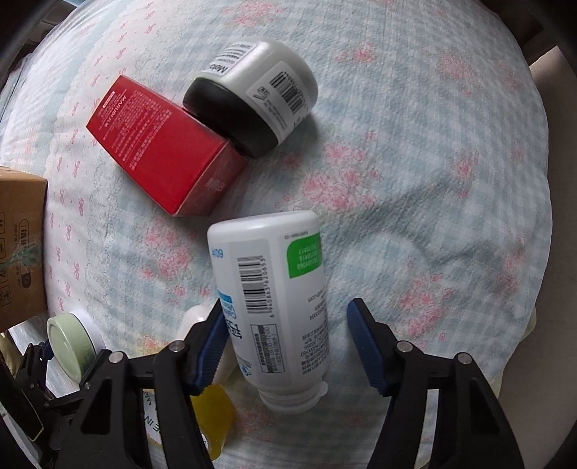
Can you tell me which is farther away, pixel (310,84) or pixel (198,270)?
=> pixel (198,270)
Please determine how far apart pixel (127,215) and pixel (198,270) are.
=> about 2.5 in
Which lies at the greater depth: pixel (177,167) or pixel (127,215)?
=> pixel (127,215)
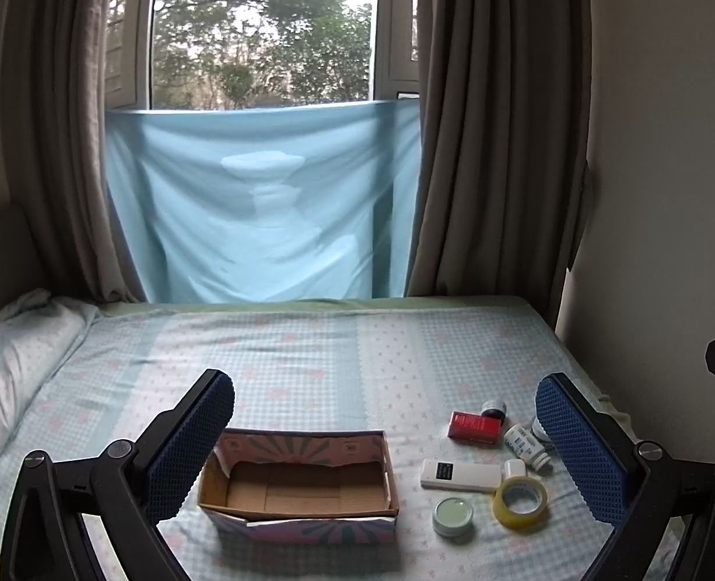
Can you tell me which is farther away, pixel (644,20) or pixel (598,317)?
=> pixel (598,317)
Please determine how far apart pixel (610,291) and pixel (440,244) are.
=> about 22.8 in
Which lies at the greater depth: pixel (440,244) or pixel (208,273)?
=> pixel (208,273)
